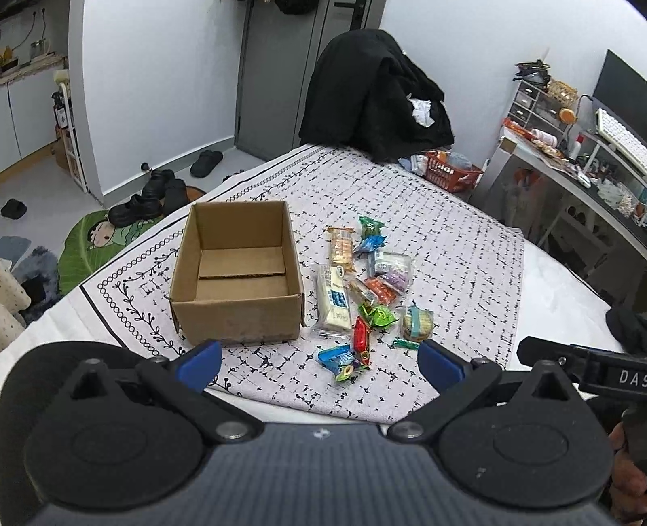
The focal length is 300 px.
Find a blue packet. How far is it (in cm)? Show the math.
Position in the image: (371, 243)
Edges: (356, 247), (384, 241)
Size in pixels = sqrt((384 - 356)^2 + (247 - 241)^2) = 29 px
Actual size: about 5.3 cm
Depth = focal length * actual size / size in pixels = 300 * 5.3 / 29 = 54.8 cm
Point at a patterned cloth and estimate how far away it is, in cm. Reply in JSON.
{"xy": [468, 260], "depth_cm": 57.2}
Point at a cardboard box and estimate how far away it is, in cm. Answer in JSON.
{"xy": [237, 287], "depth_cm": 44.8}
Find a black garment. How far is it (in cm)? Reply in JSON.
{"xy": [362, 81], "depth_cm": 67.7}
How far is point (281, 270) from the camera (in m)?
0.484
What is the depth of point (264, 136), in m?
1.610
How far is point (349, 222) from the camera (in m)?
0.608
